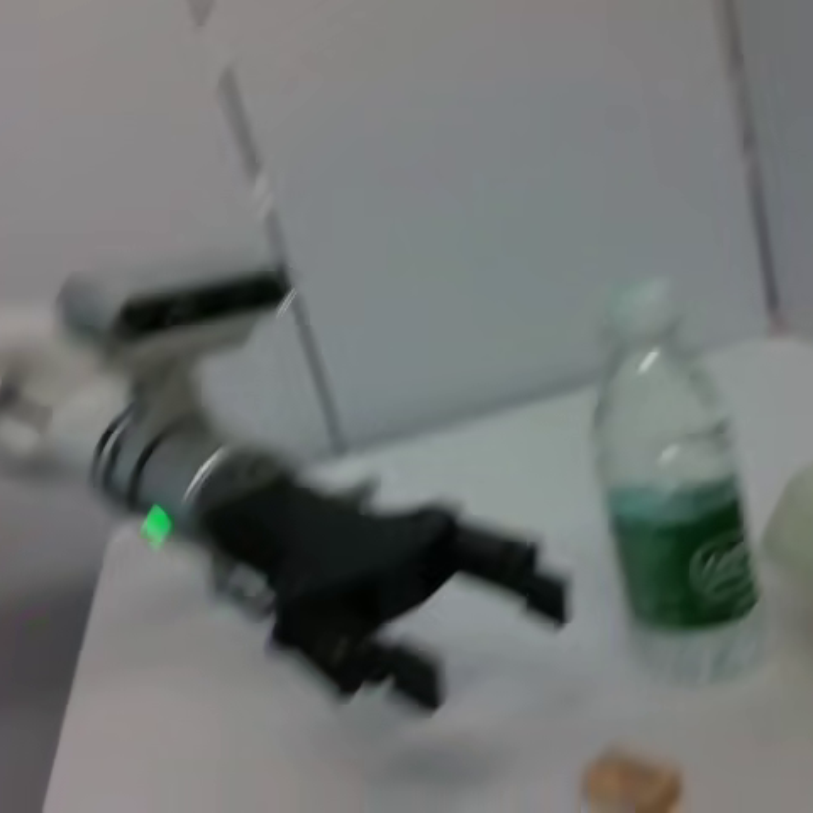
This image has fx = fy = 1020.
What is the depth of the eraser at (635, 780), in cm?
37.7
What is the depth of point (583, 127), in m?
0.838
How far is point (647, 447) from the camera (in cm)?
41.9
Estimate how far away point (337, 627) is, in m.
0.365
